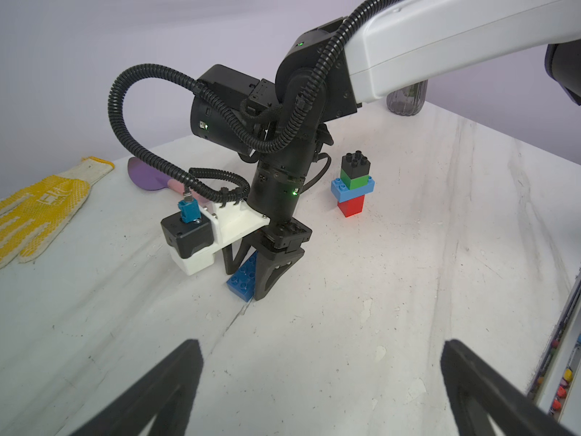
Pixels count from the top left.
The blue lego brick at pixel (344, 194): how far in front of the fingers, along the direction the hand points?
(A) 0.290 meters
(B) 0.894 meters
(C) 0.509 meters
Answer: A
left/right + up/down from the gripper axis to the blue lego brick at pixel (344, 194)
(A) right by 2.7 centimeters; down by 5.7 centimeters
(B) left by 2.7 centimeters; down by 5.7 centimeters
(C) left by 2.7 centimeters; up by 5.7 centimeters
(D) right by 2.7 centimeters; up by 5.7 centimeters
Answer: A
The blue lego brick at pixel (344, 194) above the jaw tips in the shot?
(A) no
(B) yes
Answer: B
